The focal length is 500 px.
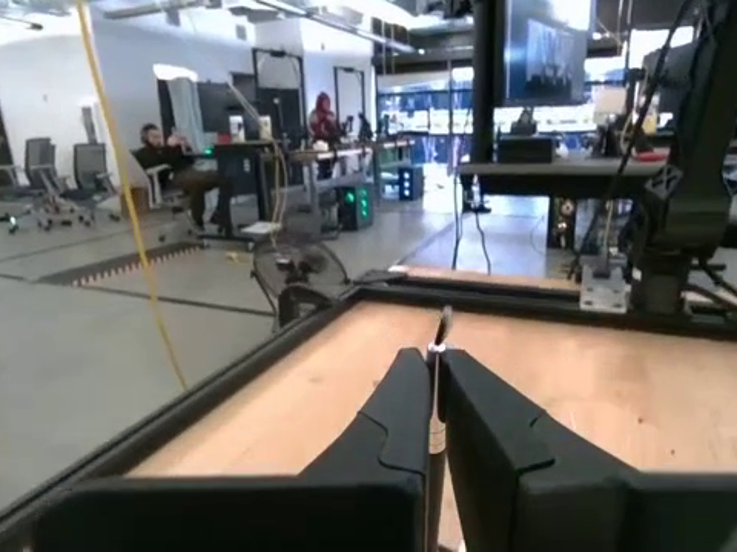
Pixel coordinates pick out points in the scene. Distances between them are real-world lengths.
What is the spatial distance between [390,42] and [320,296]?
16.272ft

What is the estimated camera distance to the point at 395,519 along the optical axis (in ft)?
0.114

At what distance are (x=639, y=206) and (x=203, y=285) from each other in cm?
339.2

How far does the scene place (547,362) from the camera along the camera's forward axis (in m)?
0.490

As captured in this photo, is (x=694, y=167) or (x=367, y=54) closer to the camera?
(x=694, y=167)

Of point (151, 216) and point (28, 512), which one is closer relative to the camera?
point (28, 512)

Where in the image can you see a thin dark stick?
[442,330]

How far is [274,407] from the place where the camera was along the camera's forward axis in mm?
440

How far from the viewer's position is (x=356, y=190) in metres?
4.919

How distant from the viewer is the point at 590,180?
3.033 ft

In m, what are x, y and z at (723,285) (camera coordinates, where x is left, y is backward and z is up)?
(-0.397, -0.539, -0.011)

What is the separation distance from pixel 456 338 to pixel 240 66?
5253mm

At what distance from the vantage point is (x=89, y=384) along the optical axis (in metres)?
2.251

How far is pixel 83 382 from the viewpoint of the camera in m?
2.272

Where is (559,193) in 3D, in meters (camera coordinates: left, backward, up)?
(-0.380, -0.977, 0.163)

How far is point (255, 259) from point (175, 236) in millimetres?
2348

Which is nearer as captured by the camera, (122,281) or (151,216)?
(122,281)

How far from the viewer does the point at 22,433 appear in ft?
6.230
